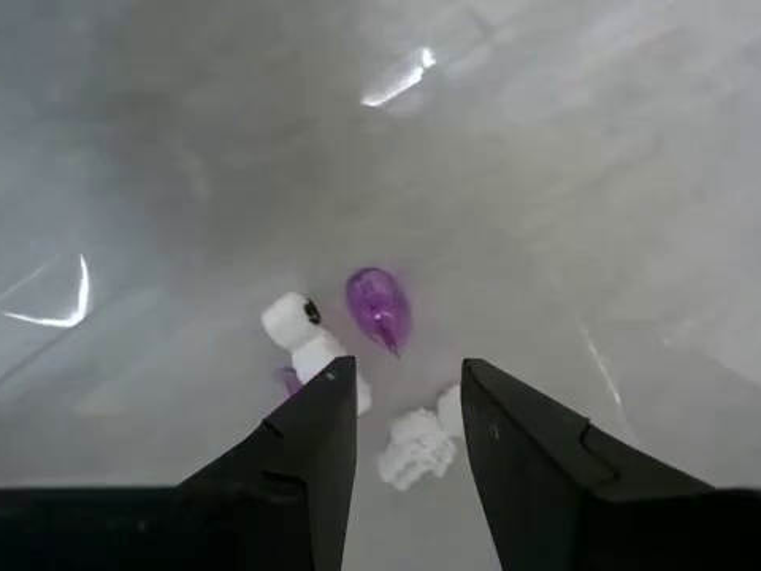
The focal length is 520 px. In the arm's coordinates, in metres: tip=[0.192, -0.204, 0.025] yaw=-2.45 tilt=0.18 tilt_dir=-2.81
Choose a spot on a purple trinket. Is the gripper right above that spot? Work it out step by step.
Purple trinket: at (376, 305)
Going straight down, the gripper lands at: (382, 314)
Error right in the image: about -0.001 m
Error up in the image: about 0.003 m
Image right, in the arm's axes = (cos(yaw), sin(yaw)) = (cos(-2.45), sin(-2.45)) = (-0.770, -0.638)
Image up, in the arm's axes = (-sin(yaw), cos(yaw)) = (0.638, -0.770)
Move = error right * image right + error up * image up = -0.001 * (-0.770, -0.638) + 0.003 * (0.638, -0.770) = (0.003, -0.002) m
Goal = tip + move = (0.192, -0.204) + (0.003, -0.002) = (0.195, -0.206) m
Distance to move = sqrt(0.003^2 + (-0.002)^2) = 0.004 m
Lined up (within 0.02 m)? 0.004 < 0.02, so yes
